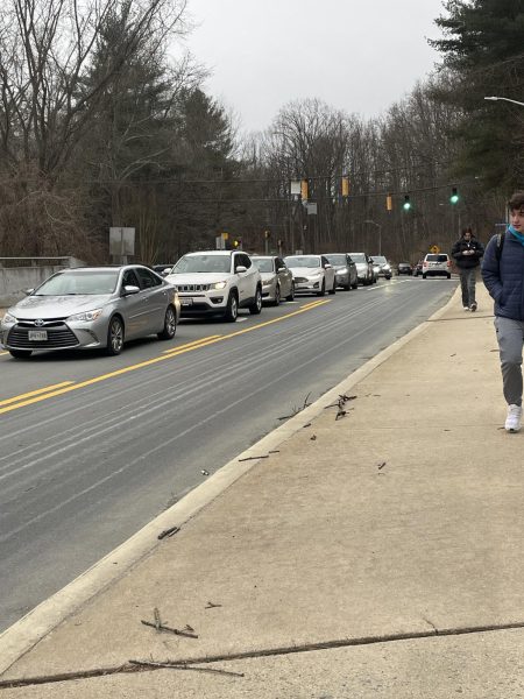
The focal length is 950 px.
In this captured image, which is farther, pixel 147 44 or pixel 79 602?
pixel 147 44

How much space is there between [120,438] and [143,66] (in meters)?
38.1

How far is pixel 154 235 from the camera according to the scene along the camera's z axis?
63.7m

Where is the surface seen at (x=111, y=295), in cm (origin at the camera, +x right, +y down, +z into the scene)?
(-247, -89, 1549)

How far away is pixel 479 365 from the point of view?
456 inches

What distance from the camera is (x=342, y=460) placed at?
21.6ft

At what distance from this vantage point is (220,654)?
3.47 m

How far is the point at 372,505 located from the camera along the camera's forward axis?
536cm

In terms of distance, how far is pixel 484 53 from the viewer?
4338 cm

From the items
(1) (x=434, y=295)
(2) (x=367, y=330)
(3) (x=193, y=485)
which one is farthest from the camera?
(1) (x=434, y=295)

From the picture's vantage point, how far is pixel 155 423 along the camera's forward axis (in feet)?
29.0

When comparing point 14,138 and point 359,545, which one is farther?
point 14,138

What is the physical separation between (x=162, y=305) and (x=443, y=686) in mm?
14689

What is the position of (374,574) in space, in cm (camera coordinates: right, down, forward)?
(50, 100, 420)

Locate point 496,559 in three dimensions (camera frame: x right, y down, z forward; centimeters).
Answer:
(107, 96, 432)

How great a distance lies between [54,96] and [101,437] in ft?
112

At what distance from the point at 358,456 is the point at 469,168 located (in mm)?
42115

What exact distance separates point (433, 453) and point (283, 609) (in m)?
3.02

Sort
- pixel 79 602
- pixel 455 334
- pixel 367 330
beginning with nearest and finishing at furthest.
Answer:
1. pixel 79 602
2. pixel 455 334
3. pixel 367 330

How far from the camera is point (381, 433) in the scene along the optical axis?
7488mm

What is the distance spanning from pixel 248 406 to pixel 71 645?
6280 millimetres

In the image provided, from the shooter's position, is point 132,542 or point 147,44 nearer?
point 132,542

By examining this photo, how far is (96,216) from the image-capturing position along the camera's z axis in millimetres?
59812
